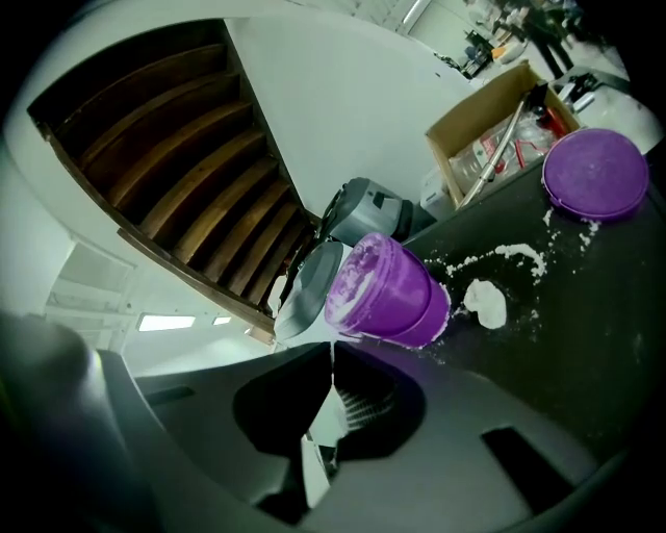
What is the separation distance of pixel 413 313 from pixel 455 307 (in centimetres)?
8.8

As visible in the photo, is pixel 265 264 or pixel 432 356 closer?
pixel 432 356

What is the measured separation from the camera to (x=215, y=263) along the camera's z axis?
1.049 m

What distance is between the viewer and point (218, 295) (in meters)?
1.363

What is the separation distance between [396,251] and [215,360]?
13.149ft

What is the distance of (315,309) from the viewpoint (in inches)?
20.69

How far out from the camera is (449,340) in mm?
189

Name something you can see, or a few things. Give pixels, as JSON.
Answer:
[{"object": "purple lid", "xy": [593, 172]}]

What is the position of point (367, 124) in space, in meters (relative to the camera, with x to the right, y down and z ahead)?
(0.224, -0.904, 0.801)

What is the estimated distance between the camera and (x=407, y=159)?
908mm

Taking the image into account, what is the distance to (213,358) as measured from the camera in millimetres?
2534

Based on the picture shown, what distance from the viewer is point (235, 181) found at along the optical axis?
1.047 meters

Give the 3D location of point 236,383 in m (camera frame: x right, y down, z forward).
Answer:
(-0.038, 0.047, 0.047)

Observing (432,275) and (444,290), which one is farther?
(432,275)

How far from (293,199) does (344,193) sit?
89.9 cm

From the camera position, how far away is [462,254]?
9.34 inches

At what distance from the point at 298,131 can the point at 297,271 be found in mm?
1133
